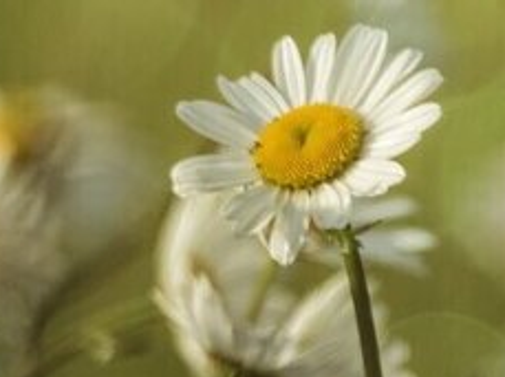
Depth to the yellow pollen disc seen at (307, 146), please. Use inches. 17.3 inches
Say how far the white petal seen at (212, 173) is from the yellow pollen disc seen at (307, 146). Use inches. 0.5 inches
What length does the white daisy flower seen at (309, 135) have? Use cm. 4.0 centimeters
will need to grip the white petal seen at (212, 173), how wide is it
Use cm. 0.5 centimeters
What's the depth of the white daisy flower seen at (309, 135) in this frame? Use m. 0.442 meters
